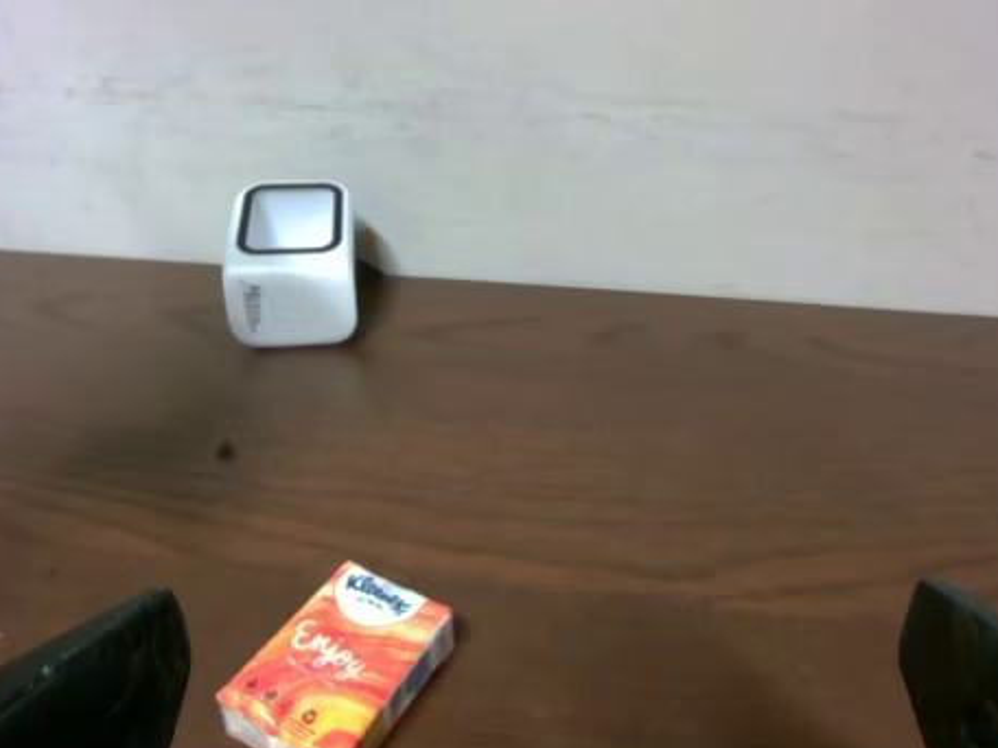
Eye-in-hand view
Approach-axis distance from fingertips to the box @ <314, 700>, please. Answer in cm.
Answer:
10.4 cm.
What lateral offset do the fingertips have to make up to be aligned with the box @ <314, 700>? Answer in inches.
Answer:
3.0 in to the left.
